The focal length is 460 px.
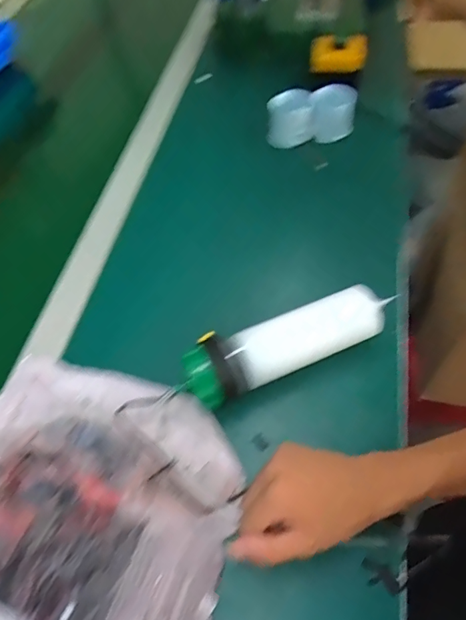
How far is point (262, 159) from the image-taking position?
0.635m

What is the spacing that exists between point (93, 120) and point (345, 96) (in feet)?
1.797

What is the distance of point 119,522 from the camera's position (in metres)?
0.388

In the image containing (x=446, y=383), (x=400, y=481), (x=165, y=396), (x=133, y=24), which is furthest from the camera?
(x=133, y=24)

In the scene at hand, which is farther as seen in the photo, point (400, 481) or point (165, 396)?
point (165, 396)

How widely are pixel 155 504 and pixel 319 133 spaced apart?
53.2 cm

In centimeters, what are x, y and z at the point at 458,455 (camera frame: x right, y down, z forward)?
(17.2, 11.2, 35.3)

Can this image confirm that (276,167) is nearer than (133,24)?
Yes

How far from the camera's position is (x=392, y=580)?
35.6 centimetres

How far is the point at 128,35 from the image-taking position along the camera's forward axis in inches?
61.23

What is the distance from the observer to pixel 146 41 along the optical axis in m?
1.532

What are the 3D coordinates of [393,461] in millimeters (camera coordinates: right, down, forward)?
(128, 121, 369)

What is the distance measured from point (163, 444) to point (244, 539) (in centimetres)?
12.8

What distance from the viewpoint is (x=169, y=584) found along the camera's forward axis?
358 mm

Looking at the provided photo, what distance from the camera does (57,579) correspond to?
0.359 metres

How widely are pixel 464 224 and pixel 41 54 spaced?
3.389 ft

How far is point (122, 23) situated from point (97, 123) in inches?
34.00

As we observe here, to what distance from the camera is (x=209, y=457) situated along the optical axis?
422 mm

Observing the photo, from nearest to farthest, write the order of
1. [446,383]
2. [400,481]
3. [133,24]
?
[400,481]
[446,383]
[133,24]

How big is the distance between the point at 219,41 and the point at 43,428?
691mm

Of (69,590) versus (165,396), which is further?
(165,396)

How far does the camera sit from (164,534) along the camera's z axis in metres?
0.378

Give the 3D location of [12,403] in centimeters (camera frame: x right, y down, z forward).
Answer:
(-21.4, 9.0, 44.8)
